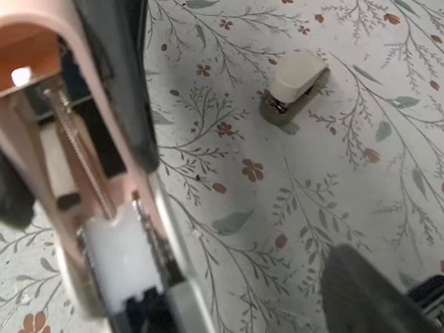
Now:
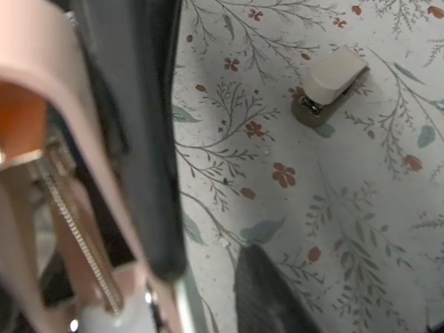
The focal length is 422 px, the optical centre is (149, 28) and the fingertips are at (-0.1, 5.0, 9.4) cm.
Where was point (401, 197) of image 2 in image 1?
[361, 187]
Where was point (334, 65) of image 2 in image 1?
[297, 66]
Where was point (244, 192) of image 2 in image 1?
[215, 187]
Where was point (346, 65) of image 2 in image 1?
[308, 66]
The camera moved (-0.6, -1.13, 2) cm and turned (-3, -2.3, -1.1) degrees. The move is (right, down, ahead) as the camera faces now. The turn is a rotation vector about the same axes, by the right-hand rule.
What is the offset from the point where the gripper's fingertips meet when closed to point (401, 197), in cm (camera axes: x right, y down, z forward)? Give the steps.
Same point in image 1: (361, 187)
Lens distortion: small
Corrected for the turn = (361, 187) rotated by (3, 2.3, 1.1) degrees = (376, 169)
Disparity in y = 169 - 197 = -28 px
Pixels from centre = 169 - 28 = 141 px
Depth = (focal length * move down - pixels from centre * move ahead) / disparity = (422 * (-1.13) - 141 * 2) / (-28) = (-476.86 - 282) / (-28) = -758.86 / (-28) = 27.1 cm
Right of the camera: about 16.3 cm
Down from the camera: about 10.3 cm
Offset = (right, down, depth) - fingertips = (16.3, 10.3, 27.1) - (-0.1, 5.0, 9.4) = (16.4, 5.3, 17.7) cm
Is that point where the fingertips would close? no
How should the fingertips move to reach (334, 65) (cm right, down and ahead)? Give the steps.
Same point in image 1: (297, 66)
Lens distortion: small
Corrected for the turn = (297, 66) rotated by (3, 2.3, 1.1) degrees = (315, 47)
Disparity in x = 315 - 334 = -19 px
Pixels from centre = 315 - 149 = 166 px
Depth = (focal length * move right - pixels from centre * move ahead) / disparity = (422 * (-0.6) - 166 * 2) / (-19) = (-253.2 - 332) / (-19) = -585.2 / (-19) = 30.8 cm
Right of the camera = (x - centre x) * depth / focal length = (334 - 149) * 30.8 / 422 = 13.5 cm
Down from the camera = (y - centre y) * depth / focal length = (65 - 28) * 30.8 / 422 = 2.7 cm
Offset = (right, down, depth) - fingertips = (13.5, 2.7, 30.8) - (-0.1, 5.0, 9.4) = (13.6, -2.3, 21.4) cm
Is that point where the fingertips would close? no
